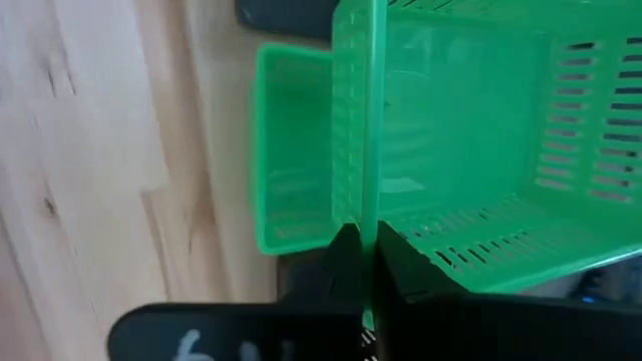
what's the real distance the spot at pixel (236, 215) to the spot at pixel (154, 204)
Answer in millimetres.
Best guess: 67 mm.
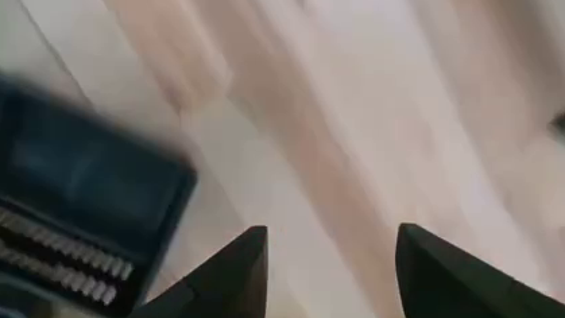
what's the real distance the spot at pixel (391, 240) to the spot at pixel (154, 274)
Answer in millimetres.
Best guess: 160 mm.
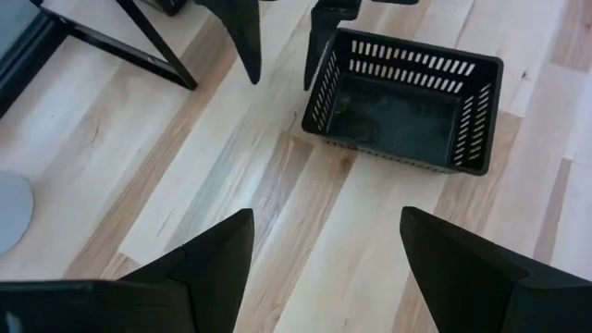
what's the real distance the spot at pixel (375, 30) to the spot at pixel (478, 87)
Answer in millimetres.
Best guess: 135 mm.
